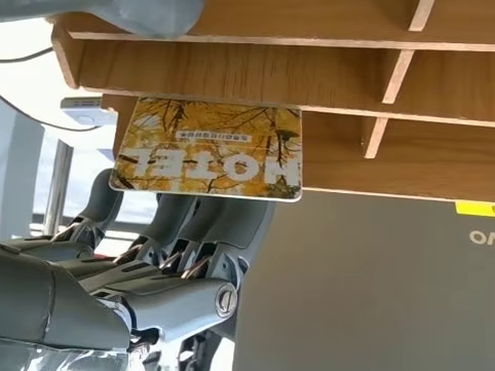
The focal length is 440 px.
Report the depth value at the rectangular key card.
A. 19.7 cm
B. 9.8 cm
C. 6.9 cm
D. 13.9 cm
D.
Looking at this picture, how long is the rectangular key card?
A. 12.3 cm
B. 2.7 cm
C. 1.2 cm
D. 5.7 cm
D.
